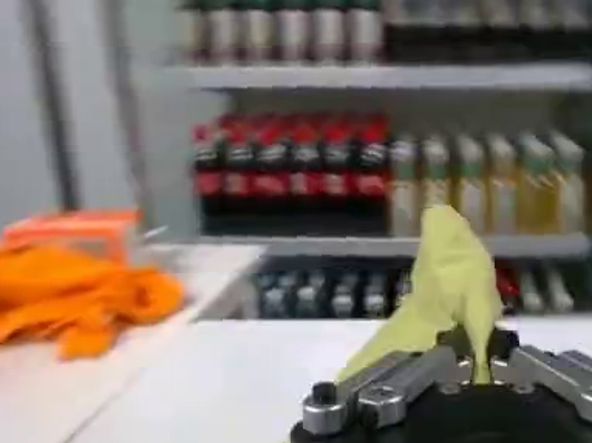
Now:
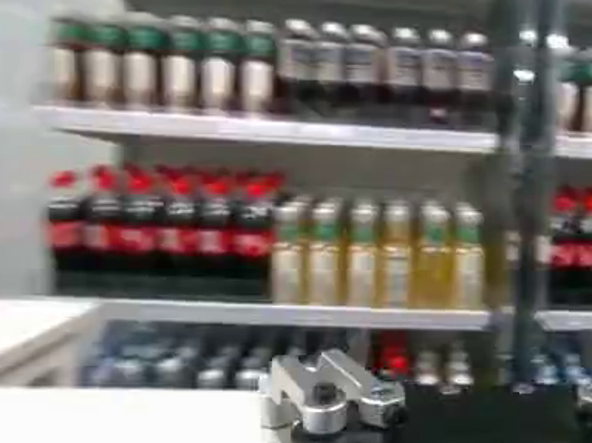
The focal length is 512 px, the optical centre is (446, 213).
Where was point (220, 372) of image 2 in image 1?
[348, 298]
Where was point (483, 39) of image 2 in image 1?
out of view
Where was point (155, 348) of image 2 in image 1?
[287, 278]
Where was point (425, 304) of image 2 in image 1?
[529, 233]
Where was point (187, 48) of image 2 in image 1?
[299, 2]
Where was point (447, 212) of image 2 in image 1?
[549, 145]
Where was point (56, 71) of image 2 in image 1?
[184, 33]
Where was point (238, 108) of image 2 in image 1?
[349, 58]
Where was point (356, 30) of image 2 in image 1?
out of view
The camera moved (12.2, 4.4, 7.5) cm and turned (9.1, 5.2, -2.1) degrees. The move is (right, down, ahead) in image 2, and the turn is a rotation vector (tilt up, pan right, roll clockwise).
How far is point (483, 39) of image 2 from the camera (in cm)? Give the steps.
Match in image 1: out of view, so can't triangulate
Depth ≈ 106.3 cm
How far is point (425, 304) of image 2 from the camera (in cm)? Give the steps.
Match in image 1: (529, 233)
Lens distortion: small
With the camera's turn undone = (529, 233) rotated by (-9.1, -5.2, 2.1) degrees = (481, 317)
Disparity in x = 481 - 425 = 56 px
Pixels from centre = 481 - 446 = 35 px
Depth = (focal length · move right - pixels from centre · move ahead) / disparity = (512 · 12.2 - 35 · 7.5) / 56 = (6246.4 - 262.5) / 56 = 5983.9 / 56 = 106.9 cm
